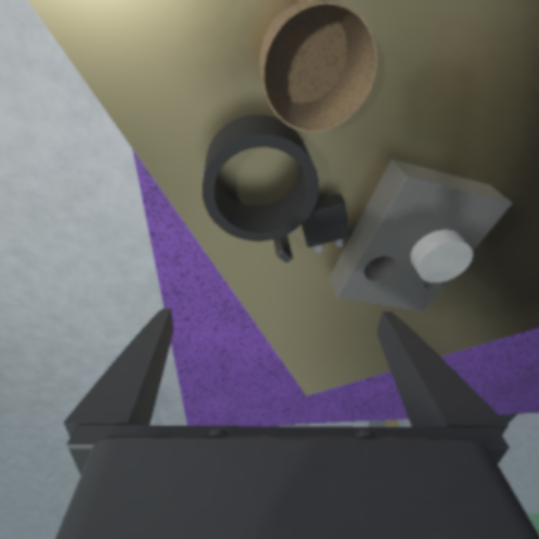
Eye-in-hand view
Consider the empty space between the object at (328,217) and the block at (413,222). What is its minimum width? ~10 millimeters
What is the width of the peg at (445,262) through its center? ~50 millimeters
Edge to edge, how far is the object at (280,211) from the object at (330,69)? ~12 millimeters
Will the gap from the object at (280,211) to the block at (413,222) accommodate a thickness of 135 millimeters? No
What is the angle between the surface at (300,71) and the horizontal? ~0 degrees
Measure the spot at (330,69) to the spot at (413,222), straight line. ~153 millimeters
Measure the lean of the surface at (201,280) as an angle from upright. ~90 degrees
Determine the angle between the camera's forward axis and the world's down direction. ~40 degrees
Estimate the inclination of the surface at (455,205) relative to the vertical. ~90 degrees
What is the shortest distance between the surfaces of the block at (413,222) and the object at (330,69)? ~86 millimeters
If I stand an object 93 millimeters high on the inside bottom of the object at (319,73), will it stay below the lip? No
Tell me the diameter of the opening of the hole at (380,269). ~33 millimeters
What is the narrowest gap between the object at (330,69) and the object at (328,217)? ~89 millimeters
